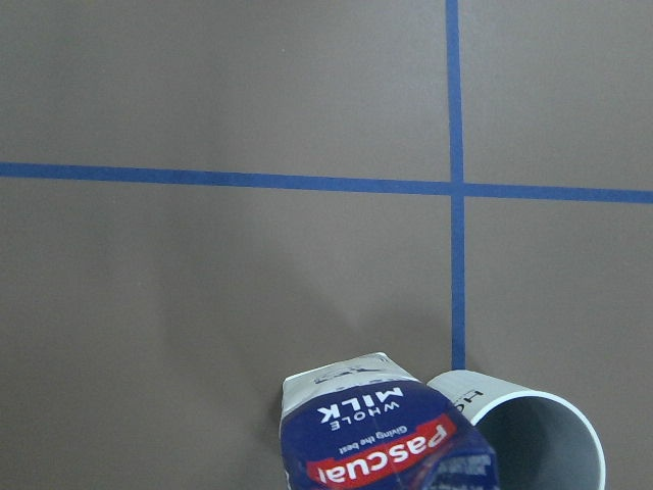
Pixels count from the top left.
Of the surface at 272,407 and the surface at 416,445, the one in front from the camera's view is the surface at 416,445.
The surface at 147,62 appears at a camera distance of 33.8 cm.
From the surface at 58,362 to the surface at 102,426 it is 5.1 cm.
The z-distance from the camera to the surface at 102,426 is 31.1 cm.
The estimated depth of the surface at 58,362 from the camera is 31.3 cm.
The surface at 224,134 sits 33.8 cm from the camera.
